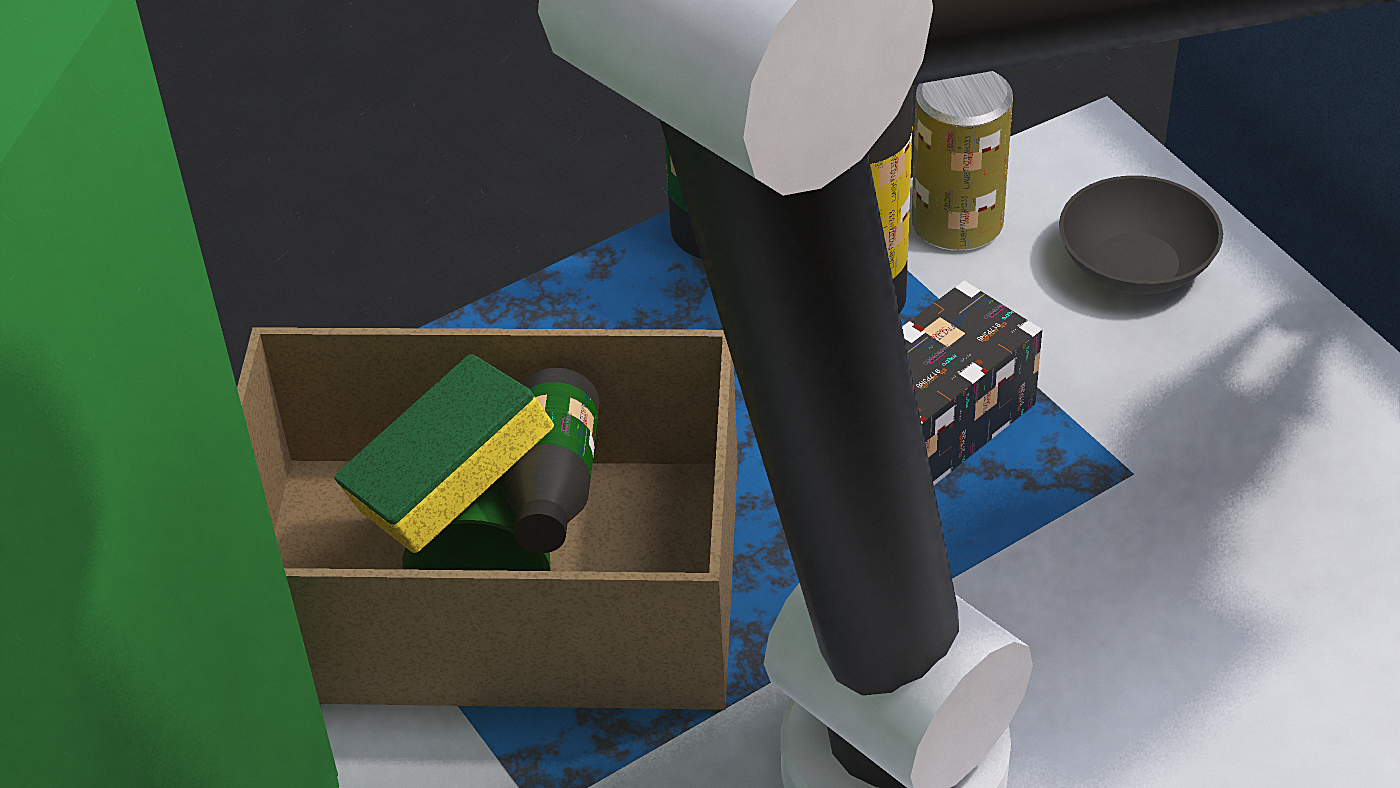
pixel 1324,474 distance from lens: 1.49 meters
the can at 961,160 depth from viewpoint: 1.58 meters
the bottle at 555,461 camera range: 1.36 meters
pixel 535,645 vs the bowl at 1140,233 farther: the bowl at 1140,233
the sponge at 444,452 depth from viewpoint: 1.34 meters
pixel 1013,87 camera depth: 2.73 meters
